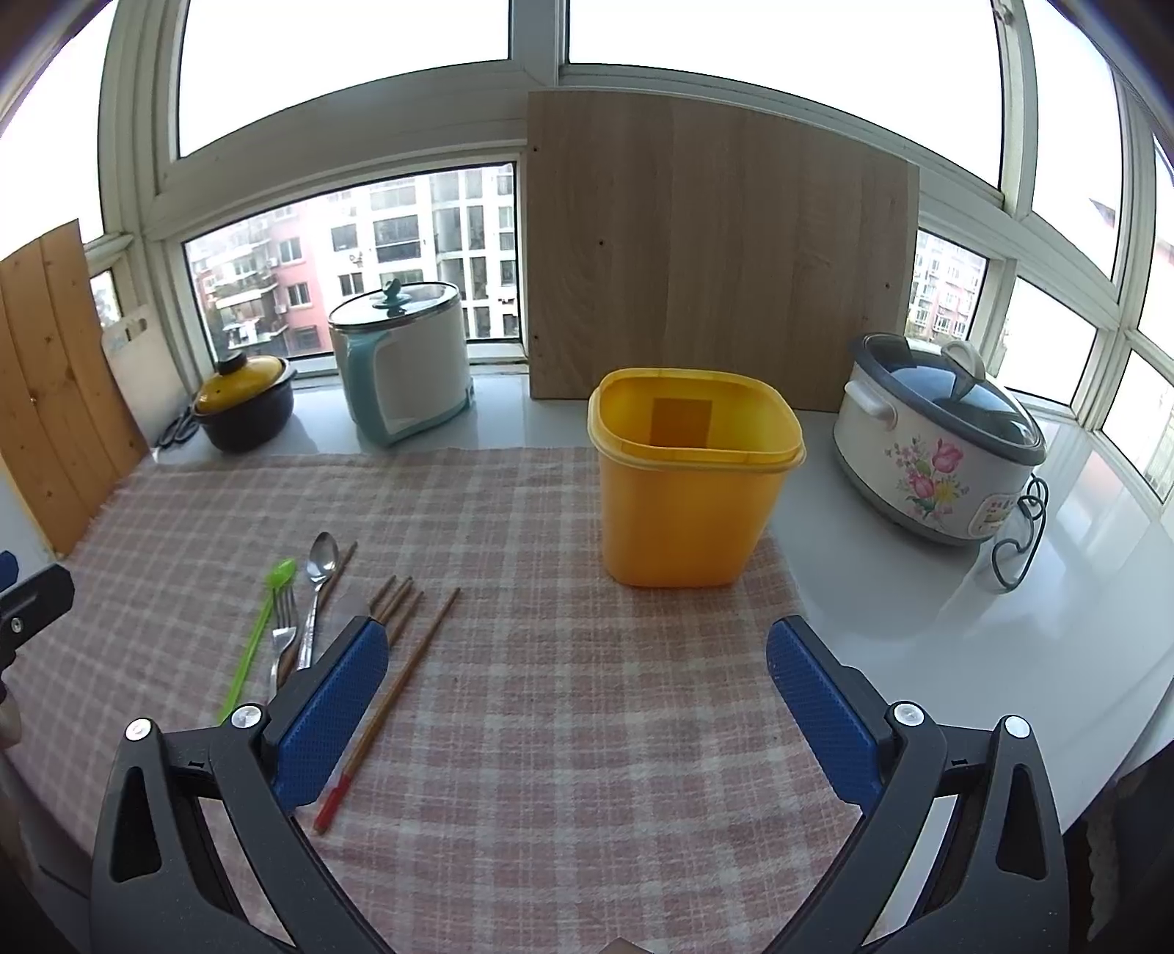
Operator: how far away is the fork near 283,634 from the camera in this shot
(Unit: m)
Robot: about 0.302 metres
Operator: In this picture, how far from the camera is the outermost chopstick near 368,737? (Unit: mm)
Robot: about 246 millimetres
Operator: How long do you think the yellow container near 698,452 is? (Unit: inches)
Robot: about 6.7 inches
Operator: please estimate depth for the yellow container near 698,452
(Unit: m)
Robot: about 0.256 metres
